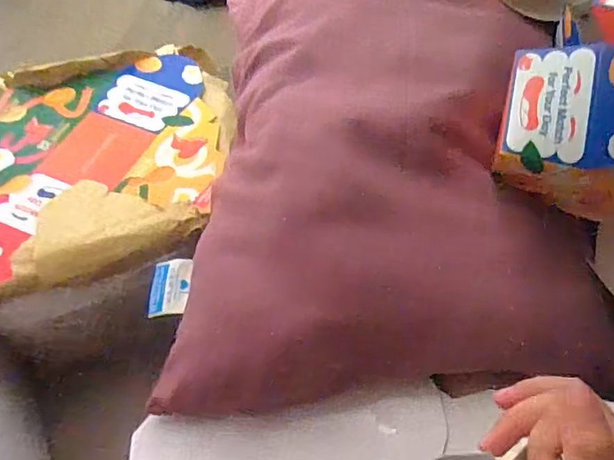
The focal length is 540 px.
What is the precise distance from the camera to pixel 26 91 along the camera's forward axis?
0.65 m

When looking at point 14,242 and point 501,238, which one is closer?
point 501,238

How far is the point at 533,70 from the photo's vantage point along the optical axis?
0.40 metres

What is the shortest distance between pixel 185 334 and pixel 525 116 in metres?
0.32

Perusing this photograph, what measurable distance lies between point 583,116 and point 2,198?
0.55 metres

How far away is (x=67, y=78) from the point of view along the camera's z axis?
66.0cm

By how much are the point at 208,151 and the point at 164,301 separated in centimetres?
17.0

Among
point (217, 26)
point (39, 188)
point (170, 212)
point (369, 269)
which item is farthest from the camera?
point (217, 26)

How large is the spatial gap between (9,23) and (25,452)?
0.72m

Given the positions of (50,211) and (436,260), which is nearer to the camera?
(436,260)

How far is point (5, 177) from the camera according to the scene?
0.61m

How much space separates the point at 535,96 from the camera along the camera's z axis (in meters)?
0.40

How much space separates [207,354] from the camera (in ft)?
1.45

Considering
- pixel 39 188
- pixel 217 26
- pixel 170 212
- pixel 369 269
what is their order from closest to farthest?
pixel 369 269, pixel 170 212, pixel 39 188, pixel 217 26

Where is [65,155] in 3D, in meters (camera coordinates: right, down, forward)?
(-0.244, -0.079, 0.611)

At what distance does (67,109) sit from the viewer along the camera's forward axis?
2.089 ft

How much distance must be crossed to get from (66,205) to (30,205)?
0.04 meters

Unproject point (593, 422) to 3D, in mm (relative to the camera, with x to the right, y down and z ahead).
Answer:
(120, 81, 215)

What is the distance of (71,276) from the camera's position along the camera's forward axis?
53.0 cm

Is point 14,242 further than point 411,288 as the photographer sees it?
Yes

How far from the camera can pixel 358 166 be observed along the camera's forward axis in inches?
17.83

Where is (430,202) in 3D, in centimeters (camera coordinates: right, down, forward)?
(10.8, -2.4, 45.8)

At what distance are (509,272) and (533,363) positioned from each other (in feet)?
0.26
